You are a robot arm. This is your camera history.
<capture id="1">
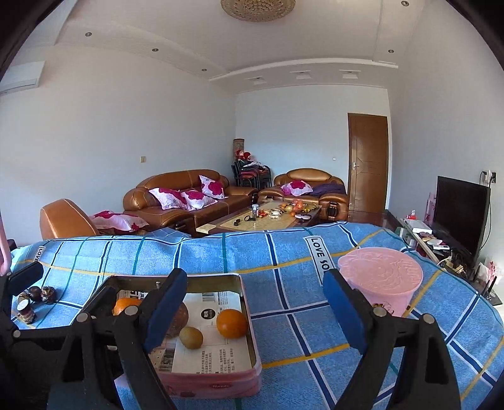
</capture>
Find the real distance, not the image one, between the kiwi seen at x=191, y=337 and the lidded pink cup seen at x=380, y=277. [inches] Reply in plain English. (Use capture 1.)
They're about 8.0 inches apart.
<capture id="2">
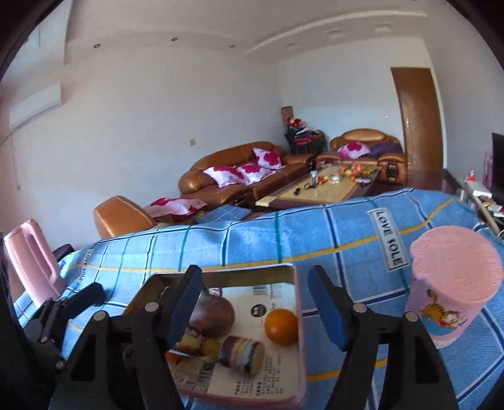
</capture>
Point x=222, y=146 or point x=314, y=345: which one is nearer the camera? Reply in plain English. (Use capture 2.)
Point x=314, y=345 is in front.
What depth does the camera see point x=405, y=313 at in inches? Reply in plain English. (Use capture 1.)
The camera is 6.7 inches from point x=405, y=313.
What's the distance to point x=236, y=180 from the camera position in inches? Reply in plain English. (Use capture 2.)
It's about 88.3 inches away.
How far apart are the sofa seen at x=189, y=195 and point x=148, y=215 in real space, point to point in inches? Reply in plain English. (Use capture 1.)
roughly 28.1 inches
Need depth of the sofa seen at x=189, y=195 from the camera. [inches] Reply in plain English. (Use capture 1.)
95.9 inches, roughly.
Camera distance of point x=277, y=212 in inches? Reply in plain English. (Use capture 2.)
It's about 12.4 inches away.
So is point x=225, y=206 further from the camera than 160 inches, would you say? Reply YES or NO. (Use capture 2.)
NO
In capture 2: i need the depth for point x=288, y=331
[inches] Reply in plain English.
Looks like 5.9 inches.
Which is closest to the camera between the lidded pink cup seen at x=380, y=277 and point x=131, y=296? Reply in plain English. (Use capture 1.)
It looks like the lidded pink cup seen at x=380, y=277 is nearer.
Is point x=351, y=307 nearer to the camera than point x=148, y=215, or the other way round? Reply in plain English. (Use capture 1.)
Should be point x=351, y=307.
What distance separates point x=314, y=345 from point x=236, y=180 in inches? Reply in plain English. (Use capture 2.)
Close to 85.7 inches.
